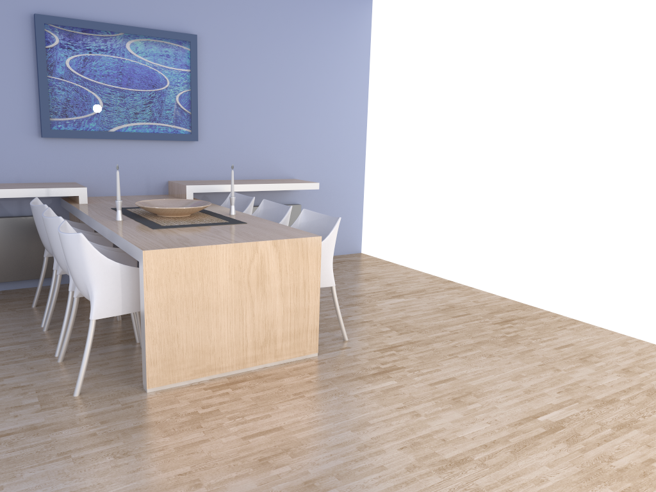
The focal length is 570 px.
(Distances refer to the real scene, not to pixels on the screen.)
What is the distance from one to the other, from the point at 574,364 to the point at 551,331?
60cm

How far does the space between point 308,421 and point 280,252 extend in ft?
3.06

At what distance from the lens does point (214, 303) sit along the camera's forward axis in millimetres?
2923

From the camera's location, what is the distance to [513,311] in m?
4.36

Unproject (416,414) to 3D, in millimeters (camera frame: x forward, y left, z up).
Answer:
(2686, -419, -795)

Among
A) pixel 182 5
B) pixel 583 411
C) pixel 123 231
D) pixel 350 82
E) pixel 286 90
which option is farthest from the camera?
pixel 350 82

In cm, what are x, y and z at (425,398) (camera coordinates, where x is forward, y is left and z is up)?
(285, -49, -77)

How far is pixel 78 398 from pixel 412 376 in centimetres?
171

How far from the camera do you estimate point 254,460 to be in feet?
7.42

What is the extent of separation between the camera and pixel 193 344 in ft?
9.51

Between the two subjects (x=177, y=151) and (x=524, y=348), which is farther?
(x=177, y=151)

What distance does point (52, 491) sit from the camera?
2.03m

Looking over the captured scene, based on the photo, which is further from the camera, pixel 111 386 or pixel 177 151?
pixel 177 151

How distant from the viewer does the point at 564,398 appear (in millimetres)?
2906

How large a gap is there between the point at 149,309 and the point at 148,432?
1.93 ft

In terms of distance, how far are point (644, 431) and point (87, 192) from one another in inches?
166

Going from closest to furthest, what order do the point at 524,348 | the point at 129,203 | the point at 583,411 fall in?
the point at 583,411, the point at 524,348, the point at 129,203

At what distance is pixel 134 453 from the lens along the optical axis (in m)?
2.28

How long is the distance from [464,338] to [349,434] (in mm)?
1500

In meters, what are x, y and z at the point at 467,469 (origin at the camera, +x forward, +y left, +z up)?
(2.25, -0.55, -0.88)

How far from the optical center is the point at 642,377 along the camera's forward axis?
3.20 metres

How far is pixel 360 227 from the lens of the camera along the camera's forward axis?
20.7 feet

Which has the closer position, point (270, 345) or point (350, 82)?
point (270, 345)
